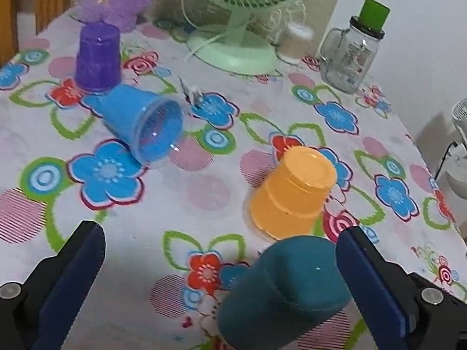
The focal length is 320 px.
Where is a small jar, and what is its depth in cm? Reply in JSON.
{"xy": [296, 41], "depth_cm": 60.3}
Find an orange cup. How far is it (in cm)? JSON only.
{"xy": [293, 193], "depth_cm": 26.6}
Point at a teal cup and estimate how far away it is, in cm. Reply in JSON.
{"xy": [280, 295], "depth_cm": 15.0}
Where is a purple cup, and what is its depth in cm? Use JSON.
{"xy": [98, 56], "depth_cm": 37.4}
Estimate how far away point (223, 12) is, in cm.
64.4
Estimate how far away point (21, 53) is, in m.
0.435
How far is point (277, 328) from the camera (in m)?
0.162
